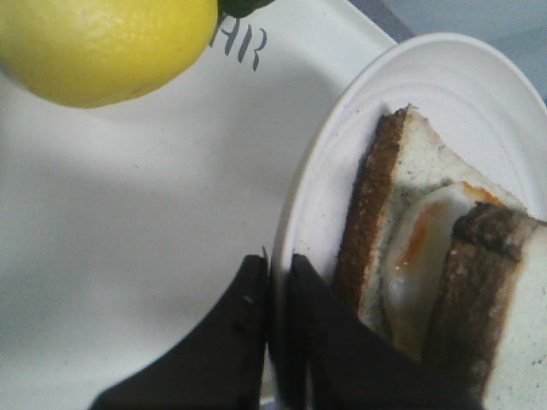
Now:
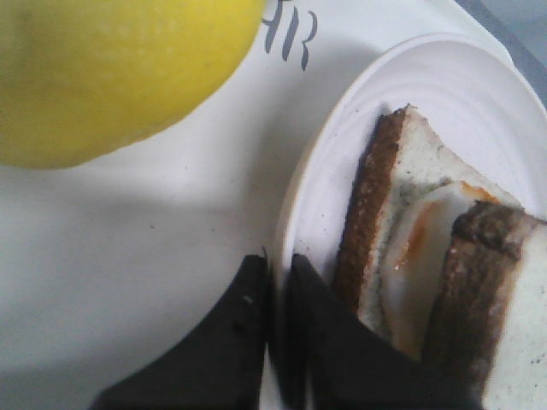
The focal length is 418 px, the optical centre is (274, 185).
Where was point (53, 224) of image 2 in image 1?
[69, 155]
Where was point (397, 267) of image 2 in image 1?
moved
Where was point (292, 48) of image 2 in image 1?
[246, 53]
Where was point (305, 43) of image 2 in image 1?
[256, 51]
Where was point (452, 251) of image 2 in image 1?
moved
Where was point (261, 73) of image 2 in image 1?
[221, 69]
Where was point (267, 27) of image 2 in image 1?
[226, 37]
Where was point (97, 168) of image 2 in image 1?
[100, 122]
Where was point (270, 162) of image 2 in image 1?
[225, 136]
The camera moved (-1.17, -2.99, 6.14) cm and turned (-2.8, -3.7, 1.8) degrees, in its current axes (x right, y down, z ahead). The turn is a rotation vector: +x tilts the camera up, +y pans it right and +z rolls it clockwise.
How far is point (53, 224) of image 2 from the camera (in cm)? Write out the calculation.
Match in image 1: (69, 155)
Lens distortion: small
Corrected for the turn = (69, 155) rotated by (2.8, 3.7, -1.8) degrees = (100, 141)
Disparity in y = 141 - 224 = -83 px
Pixels from centre = 141 - 185 = -44 px
Depth = (focal length * move down - pixels from centre * move ahead) / disparity = (418 * (-2.99) - (-44) * 6.14) / (-83) = (-1249.82 - (-270.16)) / (-83) = -979.66 / (-83) = 11.8 cm
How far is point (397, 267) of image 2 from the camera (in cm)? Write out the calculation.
Match in image 1: it moved, so can't triangulate
Estimated depth: about 14.0 cm
